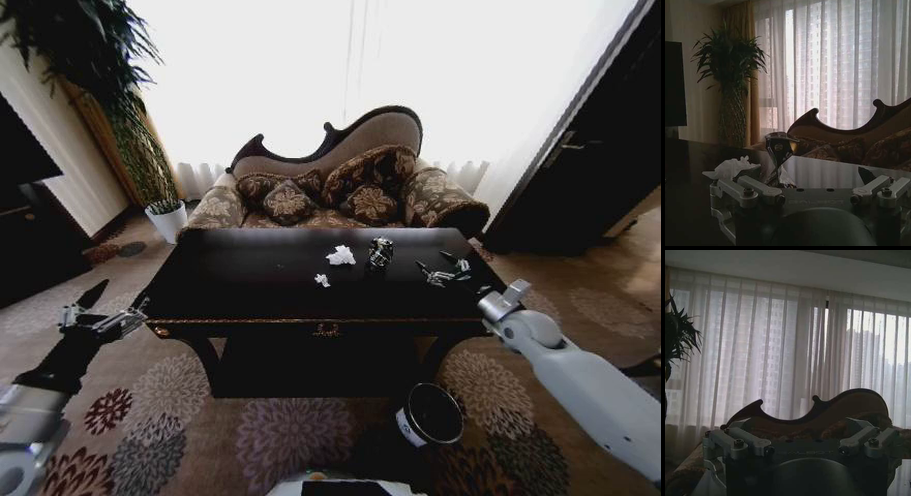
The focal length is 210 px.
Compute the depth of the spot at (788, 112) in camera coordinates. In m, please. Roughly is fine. Roughly 2.7 meters
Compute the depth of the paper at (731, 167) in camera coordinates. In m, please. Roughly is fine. Roughly 0.4 meters
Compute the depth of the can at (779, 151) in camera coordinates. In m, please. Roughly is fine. Roughly 0.3 meters
